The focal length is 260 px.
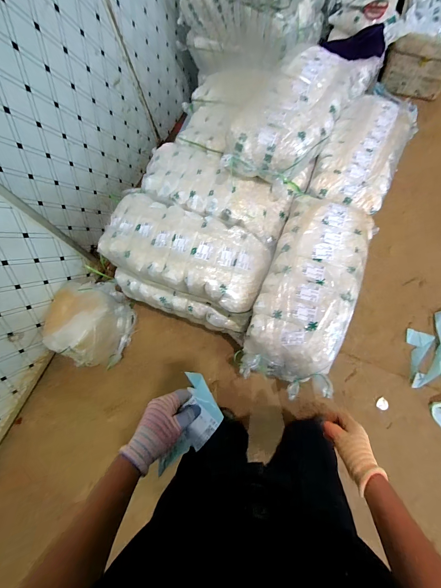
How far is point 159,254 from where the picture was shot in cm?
89.5

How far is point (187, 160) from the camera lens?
3.405ft

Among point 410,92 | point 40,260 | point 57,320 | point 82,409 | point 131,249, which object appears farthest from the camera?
point 410,92

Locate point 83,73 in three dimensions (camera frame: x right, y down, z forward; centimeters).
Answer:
(-56.7, -92.3, 104.6)

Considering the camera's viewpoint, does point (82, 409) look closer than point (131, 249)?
No

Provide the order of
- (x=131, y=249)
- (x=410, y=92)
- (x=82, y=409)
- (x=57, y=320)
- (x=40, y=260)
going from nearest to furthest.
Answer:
(x=131, y=249) < (x=40, y=260) < (x=57, y=320) < (x=82, y=409) < (x=410, y=92)

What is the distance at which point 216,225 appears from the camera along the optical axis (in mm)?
924

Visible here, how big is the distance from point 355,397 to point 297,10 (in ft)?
5.768

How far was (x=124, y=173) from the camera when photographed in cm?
150.8

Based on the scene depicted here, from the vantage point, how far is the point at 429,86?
5.285ft

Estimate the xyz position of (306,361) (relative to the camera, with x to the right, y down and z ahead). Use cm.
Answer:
(26.4, 20.0, 78.1)

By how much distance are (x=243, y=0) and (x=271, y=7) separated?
0.136 metres

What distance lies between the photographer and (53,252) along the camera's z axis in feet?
3.587

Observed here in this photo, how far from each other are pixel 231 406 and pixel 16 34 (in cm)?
157.3

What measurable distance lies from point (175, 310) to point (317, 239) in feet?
2.045

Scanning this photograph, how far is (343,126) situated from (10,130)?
1.258 metres

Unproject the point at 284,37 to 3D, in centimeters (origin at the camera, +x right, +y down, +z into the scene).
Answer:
(28.1, -113.1, 104.6)

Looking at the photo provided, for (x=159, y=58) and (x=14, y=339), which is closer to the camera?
(x=14, y=339)

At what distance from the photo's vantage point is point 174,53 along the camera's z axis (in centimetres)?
148.2

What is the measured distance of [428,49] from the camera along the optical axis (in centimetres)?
137.6

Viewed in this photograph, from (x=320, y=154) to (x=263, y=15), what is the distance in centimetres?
71.4

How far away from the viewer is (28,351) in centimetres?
118.4
